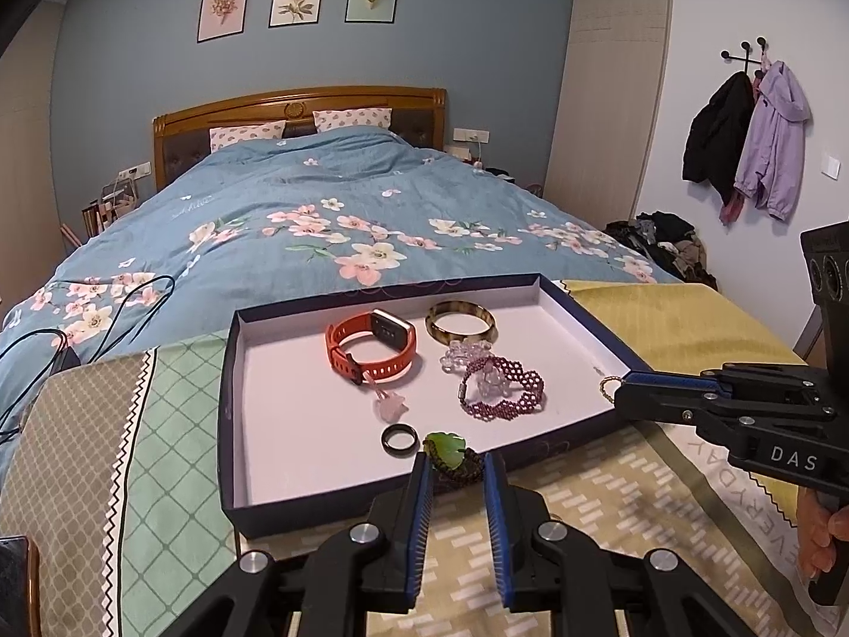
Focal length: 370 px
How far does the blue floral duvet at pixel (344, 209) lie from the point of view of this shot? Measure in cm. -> 81.4 centimeters
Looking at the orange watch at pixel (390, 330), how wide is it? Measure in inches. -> 2.6 inches
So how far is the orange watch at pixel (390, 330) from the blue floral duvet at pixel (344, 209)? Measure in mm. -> 680 millimeters
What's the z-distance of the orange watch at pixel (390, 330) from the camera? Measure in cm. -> 28.4 centimeters
